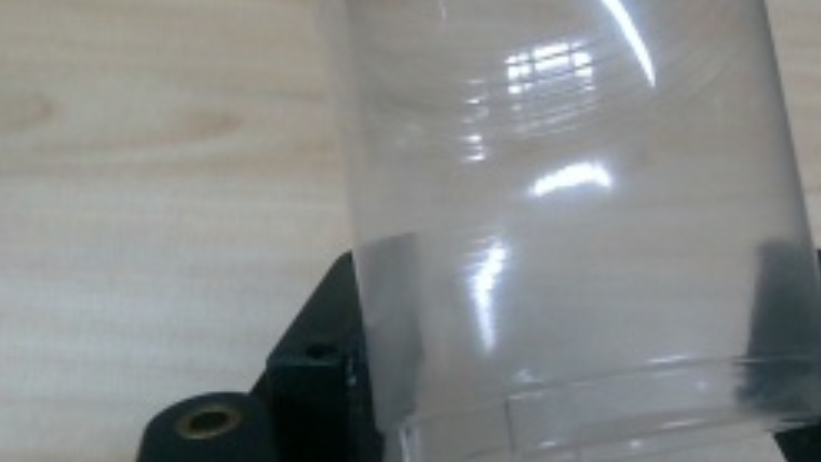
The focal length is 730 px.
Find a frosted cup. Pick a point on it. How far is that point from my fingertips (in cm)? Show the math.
Where the fingertips would meet: pixel (571, 303), depth ~ 11.2 cm
Frosted cup: pixel (589, 294), depth ~ 7.0 cm
Ahead = object depth - fingertip depth = 7.0 - 11.2 = -4.2 cm
Right of the fingertips ~ -0.1 cm
Down from the fingertips ~ -0.3 cm
Straight-line distance = sqrt(ahead**2 + right**2 + down**2) = sqrt((-4.2)**2 + (-0.1)**2 + (-0.3)**2) = 4.2 cm
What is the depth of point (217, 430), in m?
0.066
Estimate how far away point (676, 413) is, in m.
0.068
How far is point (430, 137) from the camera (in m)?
0.075
